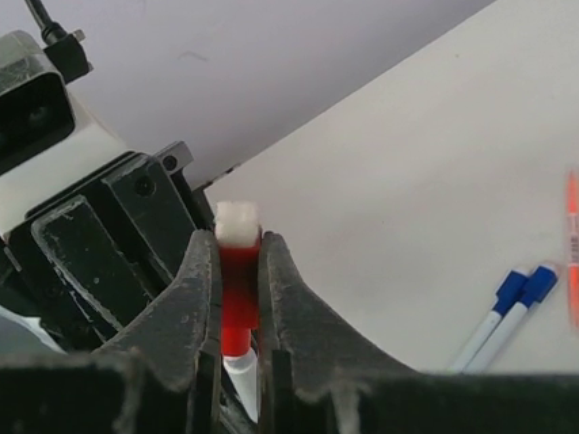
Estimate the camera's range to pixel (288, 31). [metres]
I'd say 0.669 metres.
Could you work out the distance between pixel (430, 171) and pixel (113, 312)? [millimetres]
Around 412 millimetres, point to point.
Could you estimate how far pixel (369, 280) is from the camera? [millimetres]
I'd estimate 507 millimetres.
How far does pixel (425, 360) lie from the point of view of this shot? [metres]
I'd estimate 0.439 metres.
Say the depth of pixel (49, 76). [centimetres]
About 18.6 centimetres from the camera.
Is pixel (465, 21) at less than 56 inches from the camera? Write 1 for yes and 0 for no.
1
